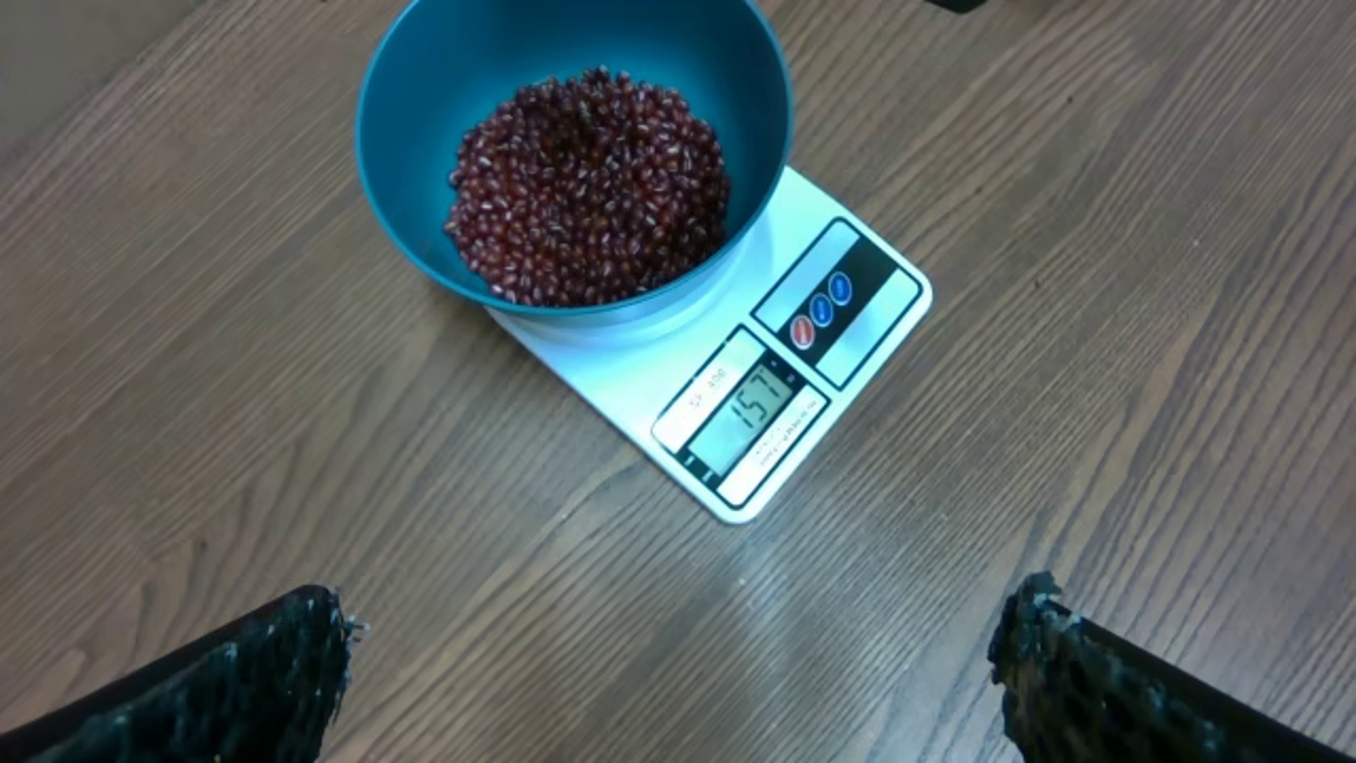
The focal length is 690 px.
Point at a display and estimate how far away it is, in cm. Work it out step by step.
Location: (751, 410)
Opposite edges: (704, 461), (776, 377)
Size in pixels = sqrt((776 - 704)^2 + (461 - 377)^2) = 111 px
True size: about 5.1 cm
Distance = focal length * true size / size in pixels = 690 * 5.1 / 111 = 31.7 cm
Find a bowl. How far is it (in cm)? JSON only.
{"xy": [469, 49], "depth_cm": 30.2}
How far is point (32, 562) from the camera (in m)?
0.325
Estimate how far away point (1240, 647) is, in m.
0.299
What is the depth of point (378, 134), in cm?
26.8
